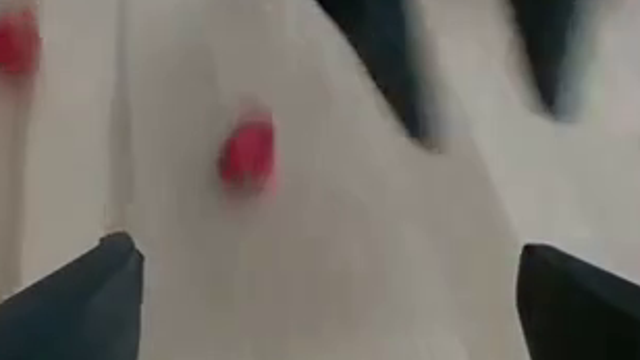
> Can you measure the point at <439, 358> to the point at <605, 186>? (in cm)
about 15.6 centimeters
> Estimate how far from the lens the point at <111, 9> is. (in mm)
about 370 millimeters
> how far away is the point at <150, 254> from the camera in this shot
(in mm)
about 291 millimeters
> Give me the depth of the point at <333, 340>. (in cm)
about 29.0 centimeters
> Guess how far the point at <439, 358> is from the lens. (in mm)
about 298 millimeters
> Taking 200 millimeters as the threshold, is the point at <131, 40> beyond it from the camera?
yep
